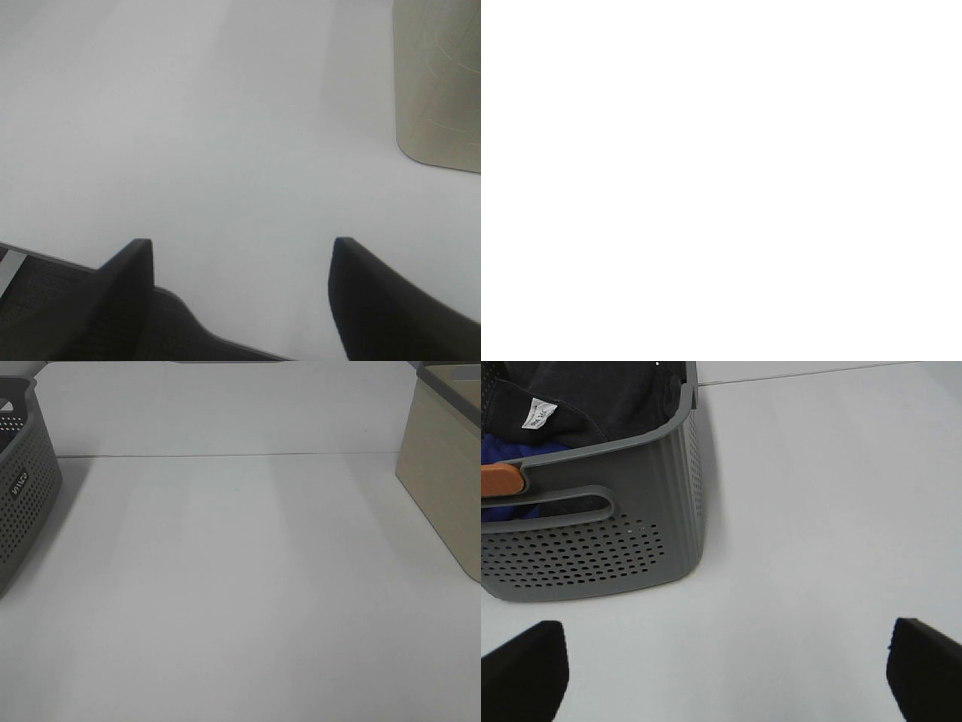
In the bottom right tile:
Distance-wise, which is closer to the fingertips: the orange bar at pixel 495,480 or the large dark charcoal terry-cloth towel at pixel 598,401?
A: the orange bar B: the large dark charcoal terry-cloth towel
A
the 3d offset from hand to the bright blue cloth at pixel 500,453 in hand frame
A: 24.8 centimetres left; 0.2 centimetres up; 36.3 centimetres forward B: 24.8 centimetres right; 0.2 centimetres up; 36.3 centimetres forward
A
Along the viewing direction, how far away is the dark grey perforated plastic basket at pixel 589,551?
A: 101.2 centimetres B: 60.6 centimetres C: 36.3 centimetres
C
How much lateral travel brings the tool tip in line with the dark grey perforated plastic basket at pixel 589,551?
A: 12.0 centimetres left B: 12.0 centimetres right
A
